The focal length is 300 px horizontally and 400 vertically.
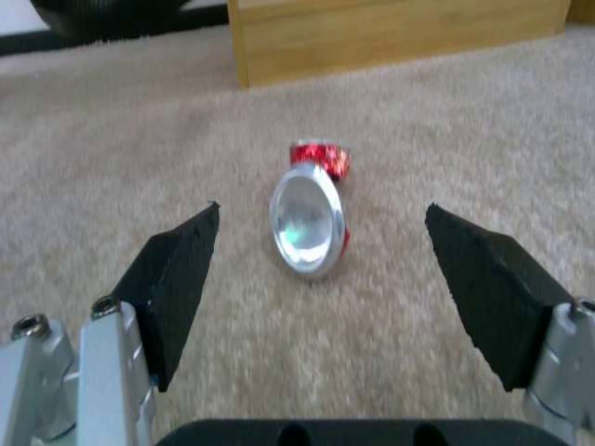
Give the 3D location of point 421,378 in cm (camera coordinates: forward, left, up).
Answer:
(15.1, -6.1, -5.8)

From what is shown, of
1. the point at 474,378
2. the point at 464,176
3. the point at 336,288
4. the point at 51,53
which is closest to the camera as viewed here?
the point at 474,378

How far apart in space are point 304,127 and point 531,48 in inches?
16.75

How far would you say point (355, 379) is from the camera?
0.15 m

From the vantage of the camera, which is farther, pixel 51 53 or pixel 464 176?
pixel 51 53

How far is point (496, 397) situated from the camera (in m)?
0.14

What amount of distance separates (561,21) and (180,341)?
0.73 m

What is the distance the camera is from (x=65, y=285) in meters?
0.22

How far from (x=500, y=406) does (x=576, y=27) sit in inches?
26.88

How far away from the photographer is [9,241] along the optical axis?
10.46 inches

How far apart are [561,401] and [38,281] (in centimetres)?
30.5

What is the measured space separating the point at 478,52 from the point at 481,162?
32.0cm

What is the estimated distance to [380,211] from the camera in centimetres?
24.4

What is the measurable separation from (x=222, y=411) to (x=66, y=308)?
5.44 inches

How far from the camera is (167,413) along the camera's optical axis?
0.15 metres

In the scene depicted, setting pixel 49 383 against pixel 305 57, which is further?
pixel 305 57

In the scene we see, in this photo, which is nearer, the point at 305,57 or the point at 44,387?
the point at 44,387

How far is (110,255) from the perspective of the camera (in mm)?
239

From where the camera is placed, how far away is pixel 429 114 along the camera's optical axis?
0.36m

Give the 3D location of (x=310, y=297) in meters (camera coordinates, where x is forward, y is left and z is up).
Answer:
(0.192, -0.006, -0.035)

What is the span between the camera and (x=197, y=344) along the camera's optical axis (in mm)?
177

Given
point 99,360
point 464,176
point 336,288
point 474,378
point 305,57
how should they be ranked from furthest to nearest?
point 305,57, point 464,176, point 336,288, point 474,378, point 99,360

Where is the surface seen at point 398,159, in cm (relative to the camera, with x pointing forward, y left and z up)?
(29.7, -9.6, 4.7)
